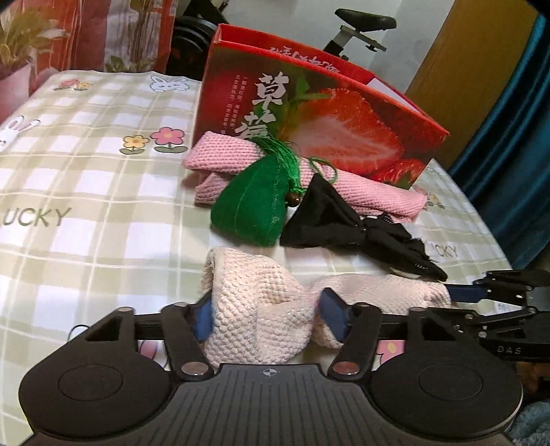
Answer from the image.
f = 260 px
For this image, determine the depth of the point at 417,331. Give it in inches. ~2.9 in.
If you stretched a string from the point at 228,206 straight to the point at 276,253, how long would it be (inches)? ~2.3 in.
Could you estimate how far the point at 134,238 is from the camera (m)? ~0.179 m.
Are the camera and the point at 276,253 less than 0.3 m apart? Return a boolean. True
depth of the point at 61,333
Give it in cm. ~11.4 cm.
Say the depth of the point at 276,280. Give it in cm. ~14.5 cm.
